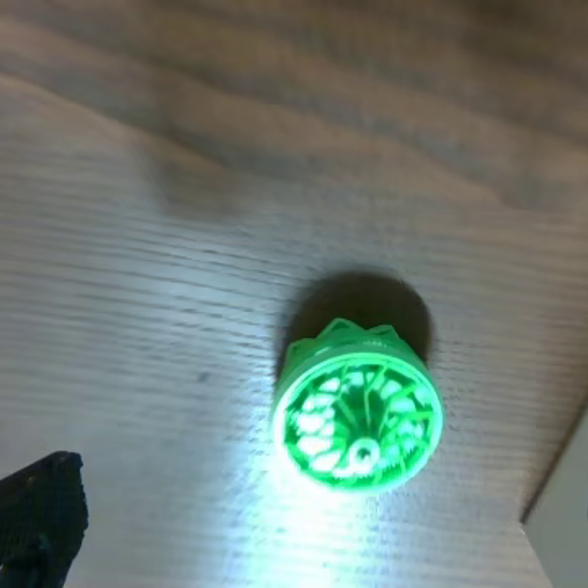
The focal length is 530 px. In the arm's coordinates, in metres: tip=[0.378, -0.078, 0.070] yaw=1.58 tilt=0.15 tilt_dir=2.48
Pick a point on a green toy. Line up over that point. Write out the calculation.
Green toy: pixel (356, 414)
Where the gripper would land: (307, 341)
Error right in the picture ≈ 0.013 m
Error up in the picture ≈ -0.017 m
Picture right, in the arm's axes = (cos(yaw), sin(yaw)) = (cos(1.58), sin(1.58)) = (-0.009, 1.000)
Picture up, in the arm's axes = (-sin(yaw), cos(yaw)) = (-1.000, -0.009)
Move = error right * picture right + error up * picture up = 0.013 * (-0.009, 1.000) + (-0.017) * (-1.000, -0.009) = (0.017, 0.013) m
New position = tip + move = (0.378, -0.078) + (0.017, 0.013) = (0.395, -0.065) m
Length of the move = sqrt(0.017^2 + 0.013^2) = 0.021 m
Lined up to begin with (within 0.02 m)? 0.021 >= 0.02, so no
